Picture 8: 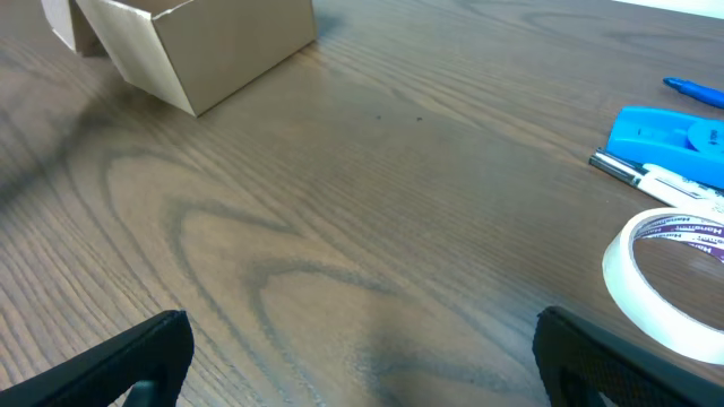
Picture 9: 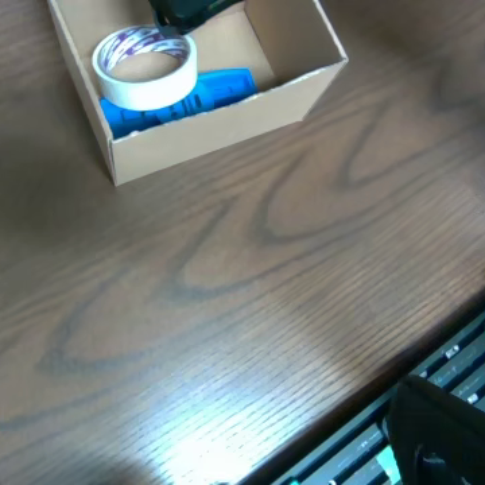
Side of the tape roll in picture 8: right.
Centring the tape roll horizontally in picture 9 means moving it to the right.
